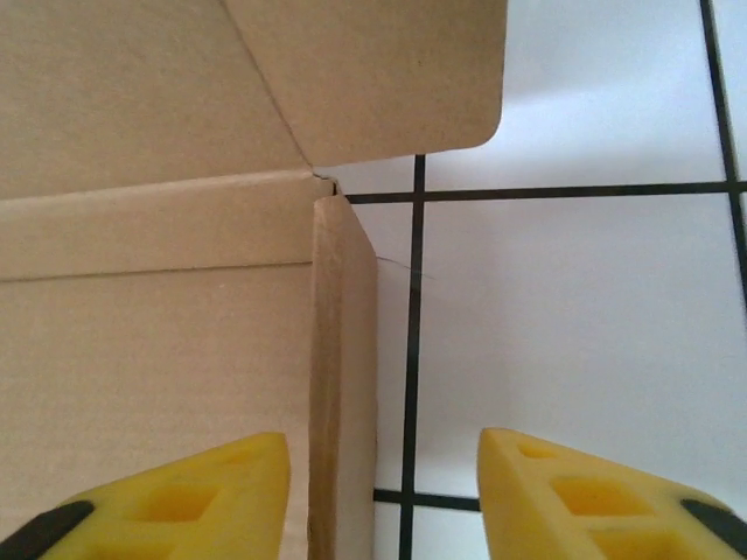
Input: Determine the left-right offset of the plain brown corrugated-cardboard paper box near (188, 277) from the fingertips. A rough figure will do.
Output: Left by 0.07 m.
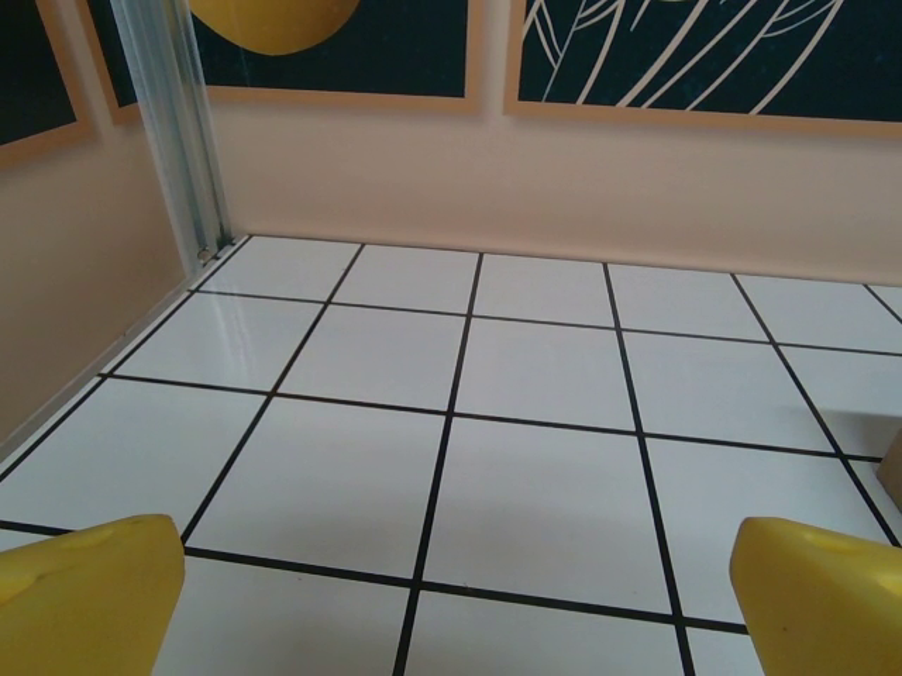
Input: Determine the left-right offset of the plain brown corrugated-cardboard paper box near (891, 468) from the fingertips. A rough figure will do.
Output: Right by 0.21 m.
